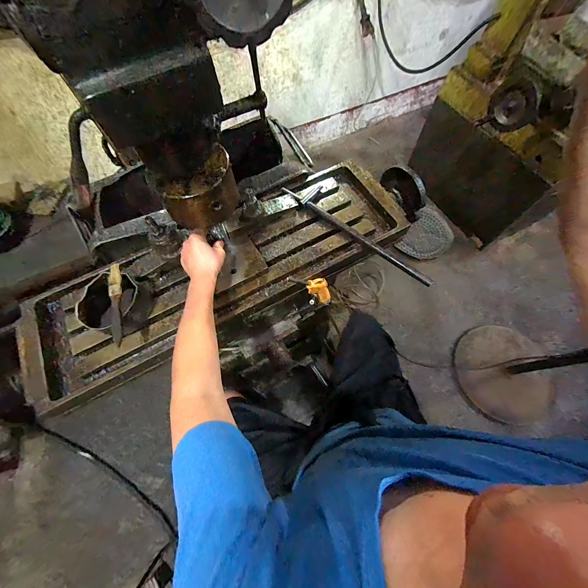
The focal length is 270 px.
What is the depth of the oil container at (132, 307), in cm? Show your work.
Edge pixels: (76, 304), (153, 304)
True span across the line of sight ≈ 14.3 cm
Span in the image = 153 - 76 = 77 px
Distance = focal length * true span / span in the image = 270 * 14.3 / 77 = 50.1 cm
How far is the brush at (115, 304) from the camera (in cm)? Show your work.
Edge pixels: (114, 263), (117, 344)
True span across the line of sight ≈ 14.3 cm
Span in the image = sqrt((117 - 114)^2 + (344 - 263)^2) = 81 px
Distance = focal length * true span / span in the image = 270 * 14.3 / 81 = 47.7 cm
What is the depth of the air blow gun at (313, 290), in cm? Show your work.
Edge pixels: (288, 279), (327, 281)
True span across the line of sight ≈ 8.5 cm
Span in the image = sqrt((327 - 288)^2 + (281 - 279)^2) = 39 px
Distance = focal length * true span / span in the image = 270 * 8.5 / 39 = 58.8 cm
